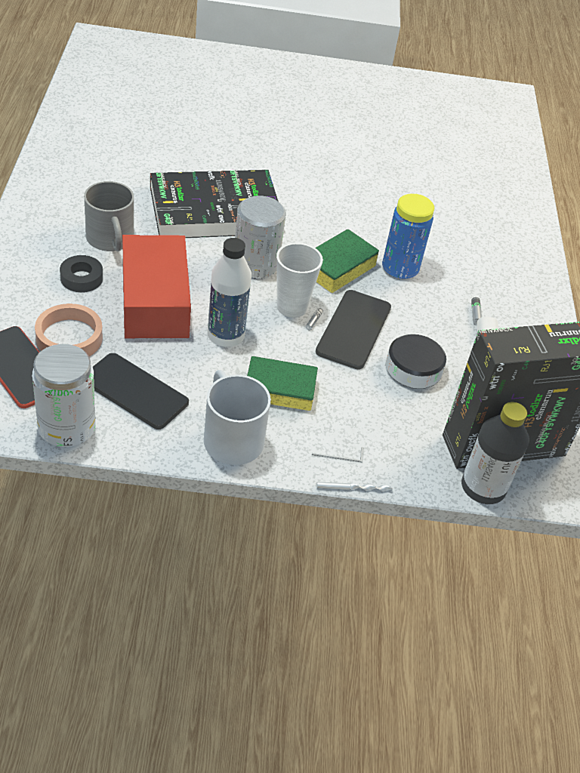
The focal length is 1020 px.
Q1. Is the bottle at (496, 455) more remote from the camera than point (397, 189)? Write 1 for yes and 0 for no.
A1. 0

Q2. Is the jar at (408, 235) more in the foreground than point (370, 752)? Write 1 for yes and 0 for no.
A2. 1

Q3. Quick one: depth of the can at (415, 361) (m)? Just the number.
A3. 1.47

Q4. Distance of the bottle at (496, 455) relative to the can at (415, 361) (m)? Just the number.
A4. 0.24

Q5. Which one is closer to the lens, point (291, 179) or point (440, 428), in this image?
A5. point (440, 428)

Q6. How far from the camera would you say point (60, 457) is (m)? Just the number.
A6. 1.33

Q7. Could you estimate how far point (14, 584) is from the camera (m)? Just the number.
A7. 2.08

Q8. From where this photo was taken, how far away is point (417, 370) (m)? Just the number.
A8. 1.46

